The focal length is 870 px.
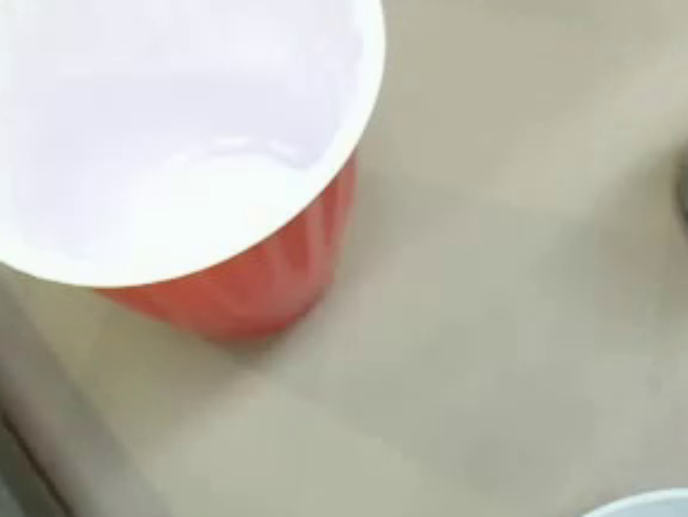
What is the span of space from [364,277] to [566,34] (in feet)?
0.364

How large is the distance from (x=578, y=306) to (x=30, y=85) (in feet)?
0.538

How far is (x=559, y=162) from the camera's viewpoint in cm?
27.0

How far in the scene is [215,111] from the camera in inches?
10.37

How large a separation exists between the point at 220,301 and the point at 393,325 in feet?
0.258

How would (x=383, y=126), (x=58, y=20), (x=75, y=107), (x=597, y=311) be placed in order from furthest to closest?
(x=383, y=126) → (x=597, y=311) → (x=75, y=107) → (x=58, y=20)

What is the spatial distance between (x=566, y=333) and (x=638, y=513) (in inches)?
2.69

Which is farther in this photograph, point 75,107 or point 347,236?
point 347,236

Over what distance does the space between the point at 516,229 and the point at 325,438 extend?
0.085 metres

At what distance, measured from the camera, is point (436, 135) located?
0.903 ft

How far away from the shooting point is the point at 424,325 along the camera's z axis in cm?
25.4

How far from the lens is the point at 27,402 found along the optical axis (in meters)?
0.253

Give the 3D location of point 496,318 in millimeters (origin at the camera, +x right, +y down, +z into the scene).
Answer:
(45, 17, 254)

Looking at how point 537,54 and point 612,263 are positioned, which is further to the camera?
point 537,54

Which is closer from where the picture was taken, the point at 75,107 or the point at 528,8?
the point at 75,107

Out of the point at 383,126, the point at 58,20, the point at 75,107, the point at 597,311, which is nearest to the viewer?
the point at 58,20

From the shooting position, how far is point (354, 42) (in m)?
0.172

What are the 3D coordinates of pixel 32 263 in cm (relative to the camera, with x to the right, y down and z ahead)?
(-5.7, 0.0, 15.3)

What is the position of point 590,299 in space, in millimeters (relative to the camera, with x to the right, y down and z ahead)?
(74, 11, 254)

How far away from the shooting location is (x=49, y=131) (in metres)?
0.210

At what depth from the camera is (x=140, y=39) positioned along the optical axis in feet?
0.721

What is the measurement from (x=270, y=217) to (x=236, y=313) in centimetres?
5.9

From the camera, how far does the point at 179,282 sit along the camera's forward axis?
0.161 m
